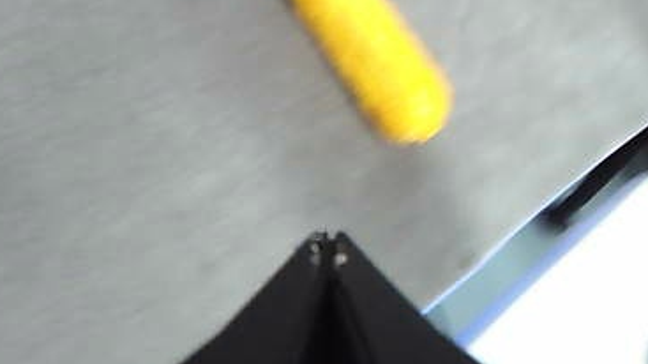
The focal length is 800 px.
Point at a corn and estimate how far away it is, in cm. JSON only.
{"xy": [398, 87], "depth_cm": 43.0}
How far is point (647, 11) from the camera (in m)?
0.665
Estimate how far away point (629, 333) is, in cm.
50.8
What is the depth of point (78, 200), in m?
0.336
